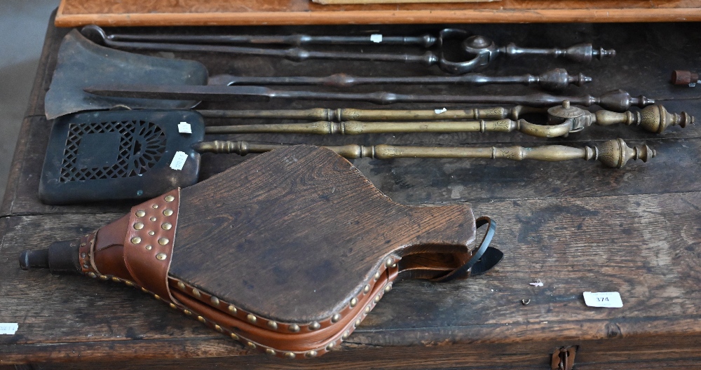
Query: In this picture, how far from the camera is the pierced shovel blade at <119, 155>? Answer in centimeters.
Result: about 123.3 cm
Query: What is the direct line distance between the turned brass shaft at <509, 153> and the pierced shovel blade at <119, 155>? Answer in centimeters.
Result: about 49.0 cm
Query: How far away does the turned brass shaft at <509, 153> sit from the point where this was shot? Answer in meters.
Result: about 1.215 m
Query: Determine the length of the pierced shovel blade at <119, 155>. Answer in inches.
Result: about 8.1 in
